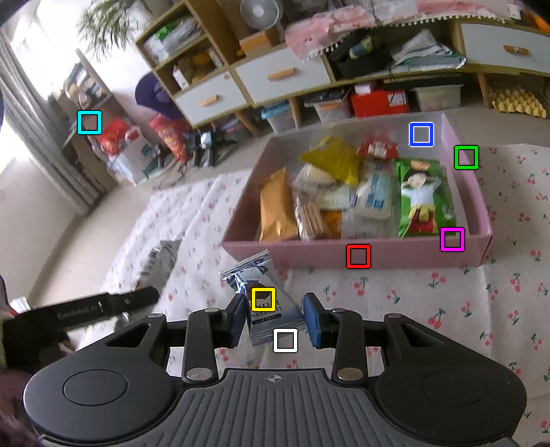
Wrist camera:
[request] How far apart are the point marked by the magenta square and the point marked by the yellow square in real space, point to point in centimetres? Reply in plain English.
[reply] Around 14.5 centimeters, point to point.
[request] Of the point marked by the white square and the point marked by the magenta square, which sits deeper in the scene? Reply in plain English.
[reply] I'd go with the point marked by the white square.
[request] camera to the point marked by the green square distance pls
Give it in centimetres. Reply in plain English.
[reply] Around 19.3 centimeters.
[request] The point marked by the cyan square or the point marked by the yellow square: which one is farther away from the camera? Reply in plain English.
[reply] The more distant is the point marked by the cyan square.
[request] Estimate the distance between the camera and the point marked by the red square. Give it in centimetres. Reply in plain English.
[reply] 21.2 centimeters from the camera.
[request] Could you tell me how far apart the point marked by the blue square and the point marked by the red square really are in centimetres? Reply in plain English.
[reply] Roughly 20.8 centimeters in a straight line.
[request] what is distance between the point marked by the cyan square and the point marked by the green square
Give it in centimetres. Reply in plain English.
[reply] The distance is about 213.1 centimeters.
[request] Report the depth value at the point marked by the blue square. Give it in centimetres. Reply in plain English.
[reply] The depth is 28.2 centimeters.
